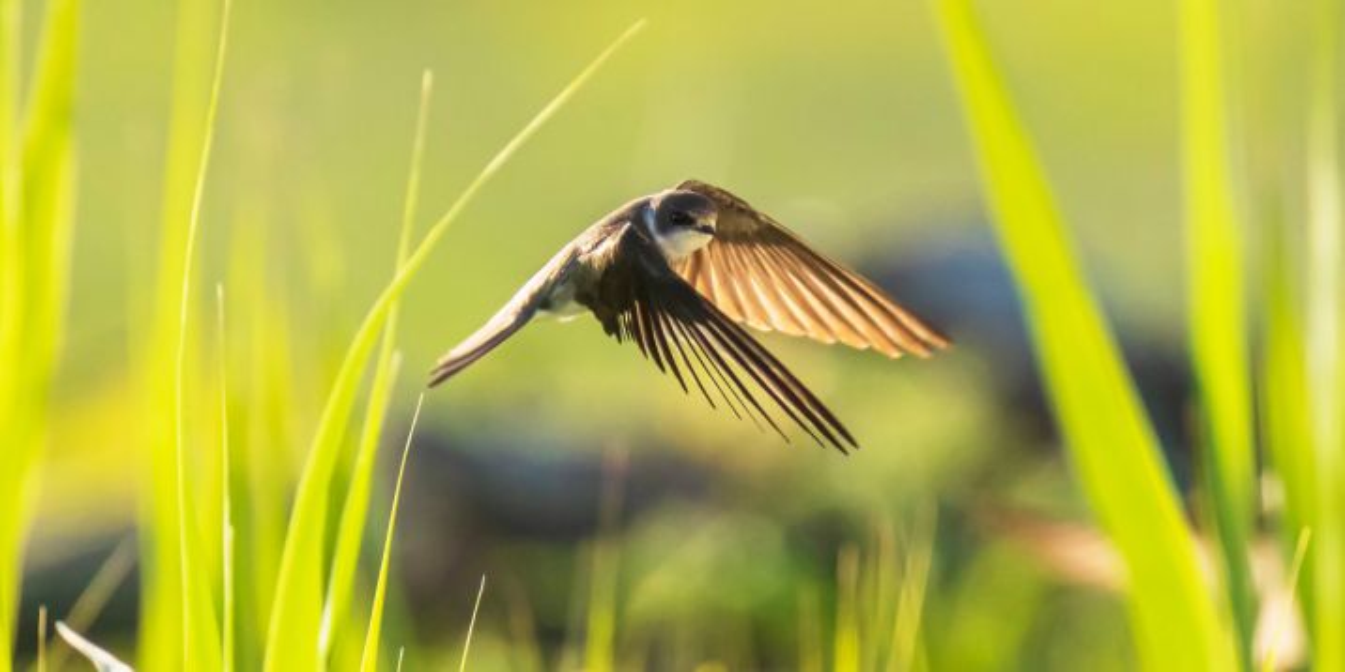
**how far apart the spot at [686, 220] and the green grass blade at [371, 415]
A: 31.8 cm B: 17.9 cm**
B: 17.9 cm

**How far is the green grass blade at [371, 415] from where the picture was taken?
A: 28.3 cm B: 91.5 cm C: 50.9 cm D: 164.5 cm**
B: 91.5 cm

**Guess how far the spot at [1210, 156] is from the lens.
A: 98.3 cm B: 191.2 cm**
A: 98.3 cm

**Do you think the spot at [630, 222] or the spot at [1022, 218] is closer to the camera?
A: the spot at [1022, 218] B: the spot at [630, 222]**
A: the spot at [1022, 218]

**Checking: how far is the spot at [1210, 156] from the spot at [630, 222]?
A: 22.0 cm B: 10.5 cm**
A: 22.0 cm

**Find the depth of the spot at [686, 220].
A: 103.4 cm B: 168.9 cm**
A: 103.4 cm

